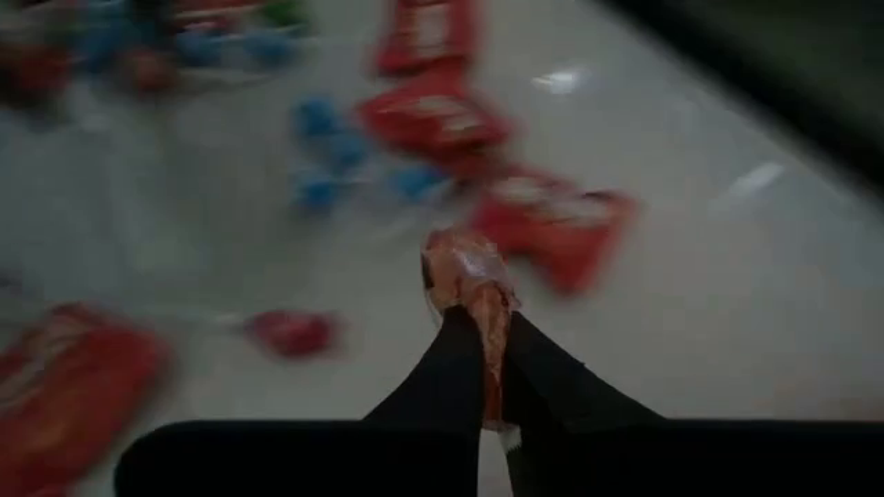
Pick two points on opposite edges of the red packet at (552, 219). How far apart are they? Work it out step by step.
Actual size ≈ 6.9 cm
Edges: (491, 184), (608, 252)
Size in pixels = √((608 - 491)² + (252 - 184)²) = 135 px
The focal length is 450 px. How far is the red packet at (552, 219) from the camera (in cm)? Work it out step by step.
Distance = focal length × actual size / size in pixels = 450 × 6.9 / 135 = 23.0 cm
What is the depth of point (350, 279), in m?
0.23
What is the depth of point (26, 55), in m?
0.29
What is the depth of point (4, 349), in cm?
20.0
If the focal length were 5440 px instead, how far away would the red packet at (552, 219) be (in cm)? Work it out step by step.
Distance = focal length × actual size / size in pixels = 5440 × 6.9 / 135 = 278.0 cm
